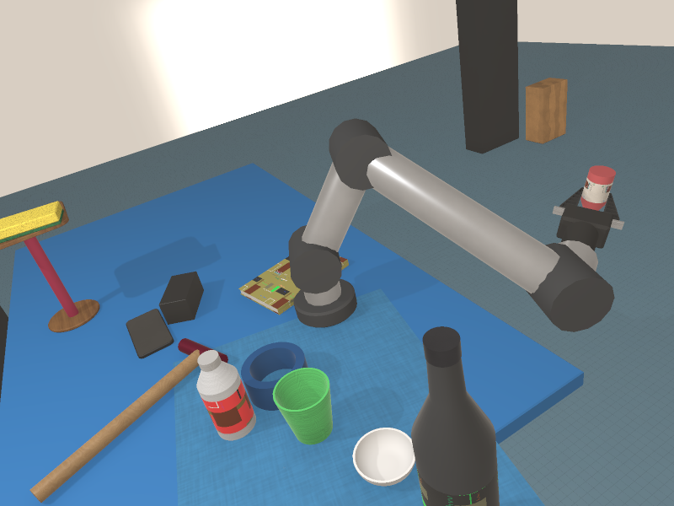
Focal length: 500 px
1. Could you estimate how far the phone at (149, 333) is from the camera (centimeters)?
101 cm
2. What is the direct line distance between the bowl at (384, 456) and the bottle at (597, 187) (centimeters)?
61 cm
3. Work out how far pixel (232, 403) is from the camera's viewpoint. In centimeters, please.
71 cm
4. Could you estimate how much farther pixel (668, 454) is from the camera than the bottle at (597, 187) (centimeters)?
34 cm
